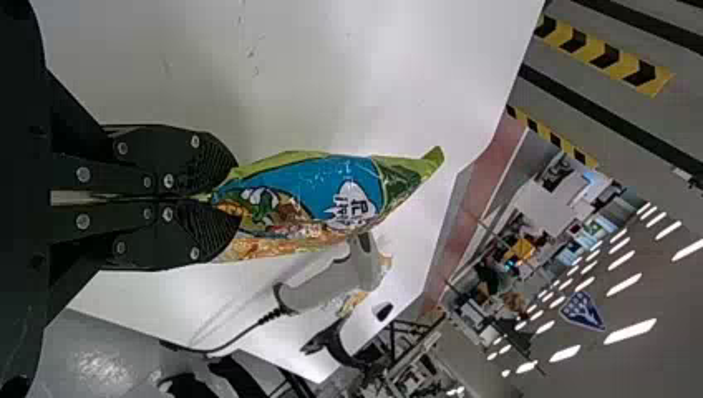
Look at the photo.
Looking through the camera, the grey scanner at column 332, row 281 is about 0.595 metres away.
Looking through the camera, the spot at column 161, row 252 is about 0.184 metres away.
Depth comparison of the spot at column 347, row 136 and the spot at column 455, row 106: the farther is the spot at column 455, row 106.
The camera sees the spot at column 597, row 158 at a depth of 2.199 metres.
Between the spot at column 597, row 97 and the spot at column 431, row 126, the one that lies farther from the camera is the spot at column 597, row 97.
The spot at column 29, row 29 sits 0.101 metres from the camera.
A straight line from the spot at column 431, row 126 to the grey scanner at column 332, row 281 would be 0.293 metres long.
